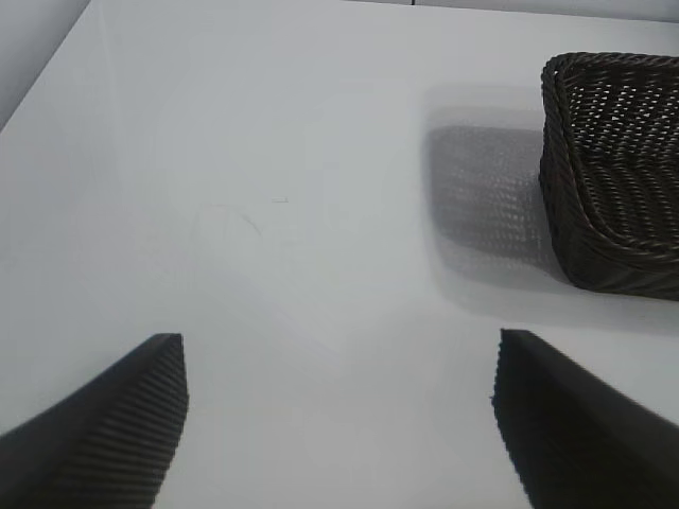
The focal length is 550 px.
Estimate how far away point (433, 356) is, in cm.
38.0
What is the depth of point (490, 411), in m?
0.358
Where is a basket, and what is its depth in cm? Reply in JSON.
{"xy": [609, 163], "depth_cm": 49.5}
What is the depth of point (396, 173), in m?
0.487
